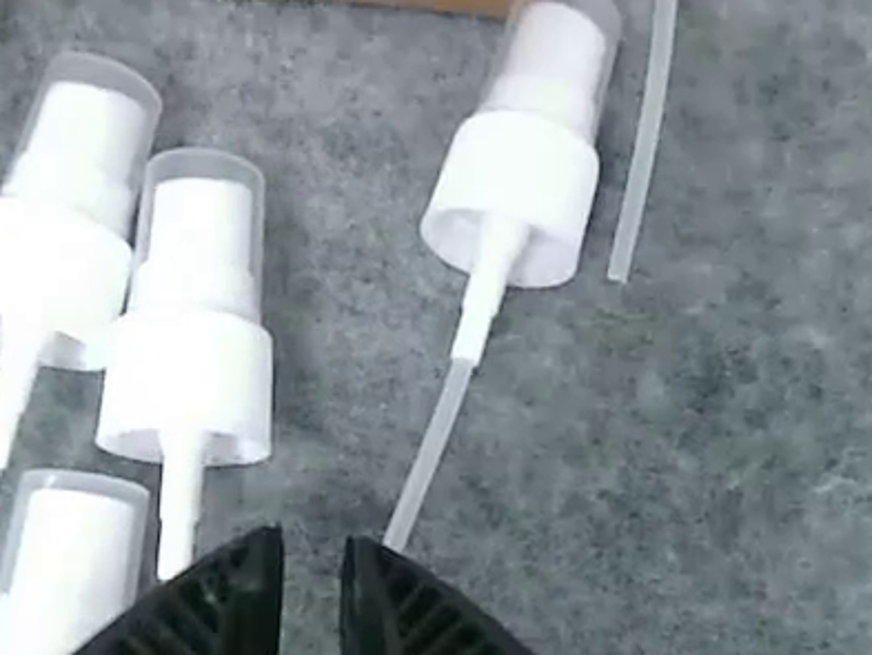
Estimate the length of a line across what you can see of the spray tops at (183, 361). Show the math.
Real span: about 2.2 cm
Opposite edges: (108, 353), (271, 372)
Span in pixels = sqrt((271 - 108)^2 + (372 - 353)^2) = 164 px
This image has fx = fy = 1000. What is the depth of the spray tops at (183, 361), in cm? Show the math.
Distance = focal length * real span / span in pixels = 1000 * 2.2 / 164 = 13.4 cm
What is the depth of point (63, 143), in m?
0.14
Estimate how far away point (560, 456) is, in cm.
14.9
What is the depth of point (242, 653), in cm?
11.7
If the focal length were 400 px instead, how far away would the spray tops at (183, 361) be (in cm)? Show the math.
Distance = focal length * real span / span in pixels = 400 * 2.2 / 164 = 5.4 cm
